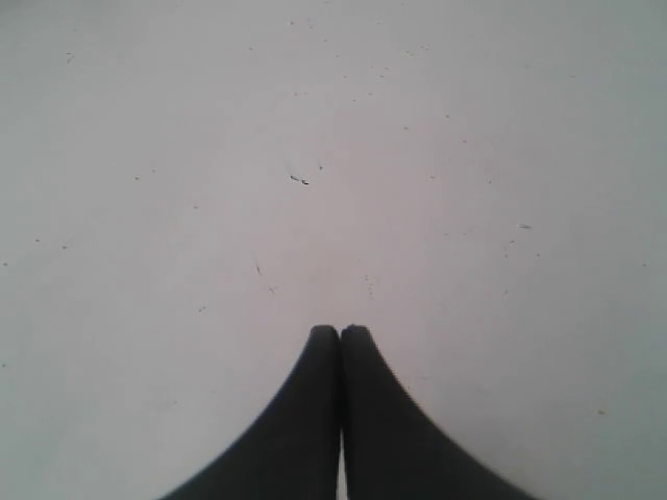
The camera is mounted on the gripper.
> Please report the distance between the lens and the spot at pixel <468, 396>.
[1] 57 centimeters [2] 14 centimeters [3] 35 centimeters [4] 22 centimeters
[4]
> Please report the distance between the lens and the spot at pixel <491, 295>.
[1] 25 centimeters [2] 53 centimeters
[1]
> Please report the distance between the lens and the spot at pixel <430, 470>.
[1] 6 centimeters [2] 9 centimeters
[1]
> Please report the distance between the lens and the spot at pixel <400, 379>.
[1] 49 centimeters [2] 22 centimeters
[2]
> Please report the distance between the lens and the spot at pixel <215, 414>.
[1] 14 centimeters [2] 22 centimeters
[2]
